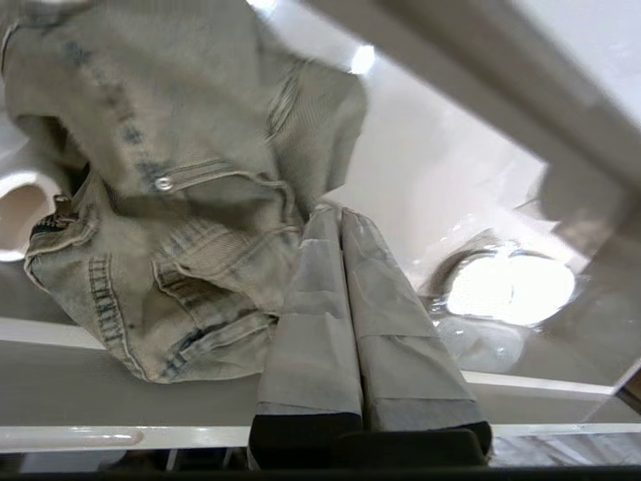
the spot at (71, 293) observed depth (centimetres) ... 22.1
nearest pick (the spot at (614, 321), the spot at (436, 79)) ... spot at (436, 79)
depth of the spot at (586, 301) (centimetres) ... 74.2
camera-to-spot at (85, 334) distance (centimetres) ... 24.7
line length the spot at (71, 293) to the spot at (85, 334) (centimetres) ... 3.9
